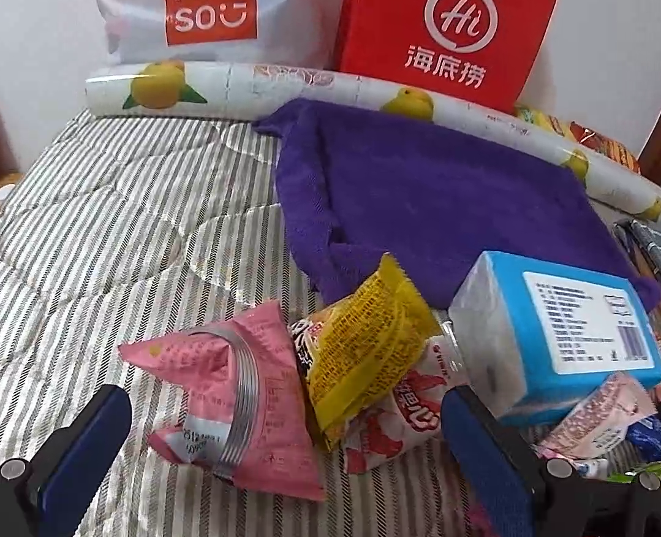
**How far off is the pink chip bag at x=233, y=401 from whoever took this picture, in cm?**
12.5cm

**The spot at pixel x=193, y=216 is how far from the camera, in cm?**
25.5cm

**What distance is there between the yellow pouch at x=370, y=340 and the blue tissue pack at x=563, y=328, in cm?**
11.5cm

